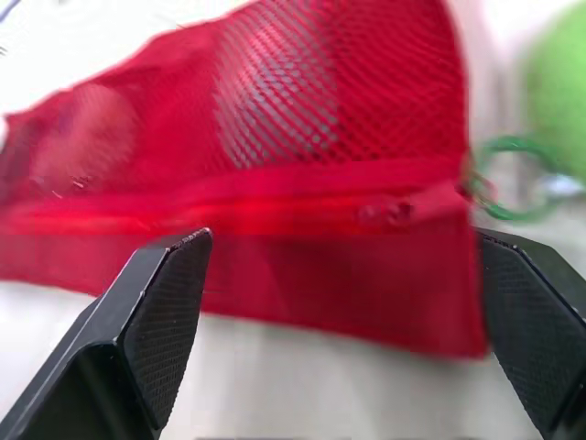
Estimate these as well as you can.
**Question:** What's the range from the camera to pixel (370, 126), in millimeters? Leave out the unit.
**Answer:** 99

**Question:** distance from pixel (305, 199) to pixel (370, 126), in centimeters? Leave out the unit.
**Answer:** 2.7

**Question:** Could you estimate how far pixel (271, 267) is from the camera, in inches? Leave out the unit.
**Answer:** 4.1

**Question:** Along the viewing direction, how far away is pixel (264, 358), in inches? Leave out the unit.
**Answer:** 4.4

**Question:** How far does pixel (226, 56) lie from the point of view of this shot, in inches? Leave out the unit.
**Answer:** 5.3

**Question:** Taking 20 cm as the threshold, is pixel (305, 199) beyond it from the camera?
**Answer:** No

